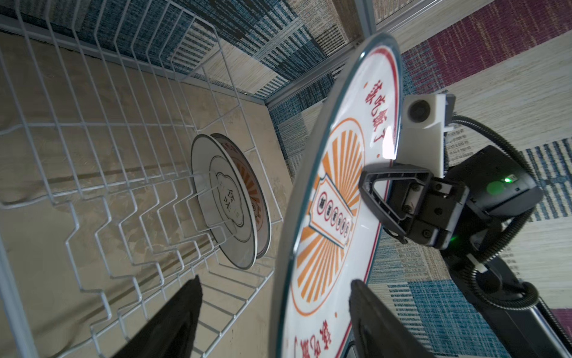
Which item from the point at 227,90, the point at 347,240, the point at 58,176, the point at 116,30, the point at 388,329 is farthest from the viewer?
the point at 227,90

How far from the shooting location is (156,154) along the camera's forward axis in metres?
0.34

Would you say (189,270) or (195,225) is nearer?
(189,270)

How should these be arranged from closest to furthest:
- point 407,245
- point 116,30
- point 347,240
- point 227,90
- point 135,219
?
point 347,240 < point 135,219 < point 116,30 < point 227,90 < point 407,245

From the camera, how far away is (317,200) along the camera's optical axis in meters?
0.11

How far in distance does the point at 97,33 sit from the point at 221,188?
304 mm

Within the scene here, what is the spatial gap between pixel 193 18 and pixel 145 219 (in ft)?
1.12

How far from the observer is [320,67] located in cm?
68.6

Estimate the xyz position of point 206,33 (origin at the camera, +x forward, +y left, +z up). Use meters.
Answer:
(0.404, 0.164, 0.279)

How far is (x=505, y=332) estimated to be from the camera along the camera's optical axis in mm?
280

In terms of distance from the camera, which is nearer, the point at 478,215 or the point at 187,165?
the point at 478,215

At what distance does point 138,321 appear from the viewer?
0.848 ft

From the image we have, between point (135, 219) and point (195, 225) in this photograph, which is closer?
point (135, 219)

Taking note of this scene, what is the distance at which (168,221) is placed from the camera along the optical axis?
32.8cm

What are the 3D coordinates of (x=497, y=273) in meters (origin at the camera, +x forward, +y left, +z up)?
(0.252, -0.243, -0.102)

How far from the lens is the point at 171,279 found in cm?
30.8

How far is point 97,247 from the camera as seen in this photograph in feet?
0.80

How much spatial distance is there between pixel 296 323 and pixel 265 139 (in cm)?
59.5

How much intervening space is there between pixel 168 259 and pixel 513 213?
0.45 m

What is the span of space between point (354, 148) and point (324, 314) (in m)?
0.11

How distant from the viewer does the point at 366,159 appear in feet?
0.60

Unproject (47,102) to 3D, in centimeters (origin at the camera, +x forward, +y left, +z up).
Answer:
(23.7, 30.0, 9.0)

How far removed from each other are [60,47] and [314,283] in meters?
0.43
